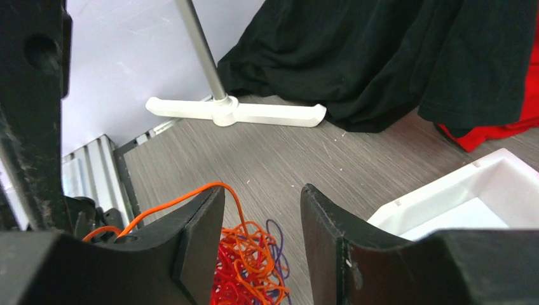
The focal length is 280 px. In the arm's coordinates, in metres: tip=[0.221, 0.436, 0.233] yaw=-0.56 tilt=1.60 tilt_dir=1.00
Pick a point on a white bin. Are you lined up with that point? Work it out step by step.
White bin: at (484, 197)
Spot straight below the gripper: (306, 295)
Error right in the image ≈ 0.215 m
Error up in the image ≈ 0.085 m
Image right, in the arm's axes = (cos(yaw), sin(yaw)) = (cos(-0.56), sin(-0.56)) = (0.847, -0.531)
Image up, in the arm's axes = (-sin(yaw), cos(yaw)) = (0.531, 0.847)
Move = error right × image right + error up × image up = 0.215 × (0.847, -0.531) + 0.085 × (0.531, 0.847) = (0.227, -0.042) m
New position = tip + move = (0.221, 0.436) + (0.227, -0.042) = (0.448, 0.394) m
Distance to move = √(0.227² + (-0.042)²) = 0.231 m
Lined up (within 0.02 m)? 0.231 ≥ 0.02, so no
